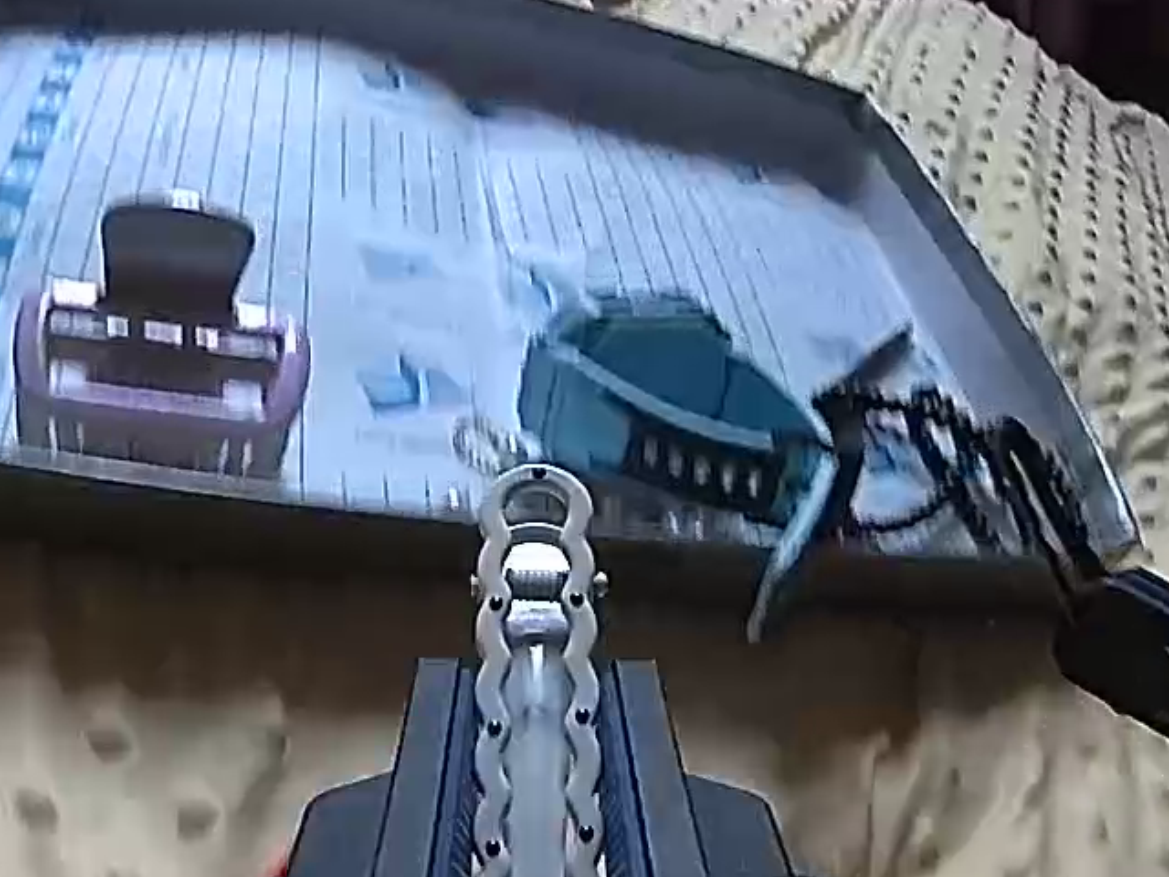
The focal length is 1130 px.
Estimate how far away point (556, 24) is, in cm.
40.9
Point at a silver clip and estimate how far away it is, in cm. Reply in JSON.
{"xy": [537, 711], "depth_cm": 11.5}
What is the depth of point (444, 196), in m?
0.345
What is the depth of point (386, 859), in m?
0.085
